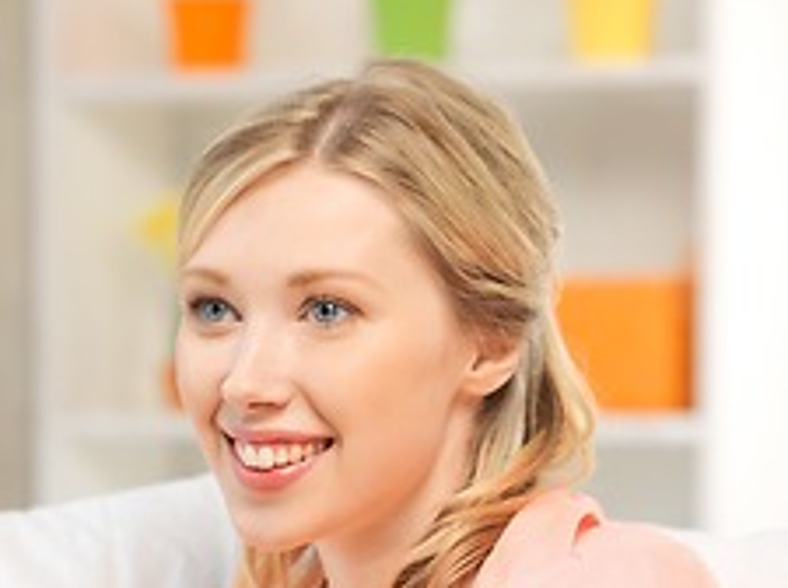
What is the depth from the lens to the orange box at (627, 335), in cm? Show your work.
Opposite edges: (626, 276), (626, 416)
Real size across the line of sight ~ 16.5 cm
Apparent size = 416 - 276 = 140 px
Focal length ~ 3090 px
Depth = focal length * real size / apparent size = 3090 * 16.5 / 140 = 364.2 cm
